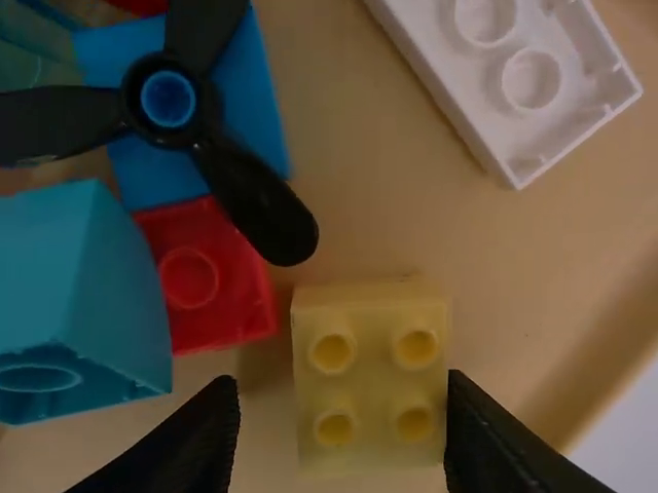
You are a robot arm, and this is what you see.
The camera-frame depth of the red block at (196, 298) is 87 millimetres.
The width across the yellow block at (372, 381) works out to 32 millimetres.
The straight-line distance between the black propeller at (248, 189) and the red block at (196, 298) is 31 millimetres.
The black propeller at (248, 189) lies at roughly 70 millimetres from the camera.
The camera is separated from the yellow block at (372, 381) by 83 millimetres.
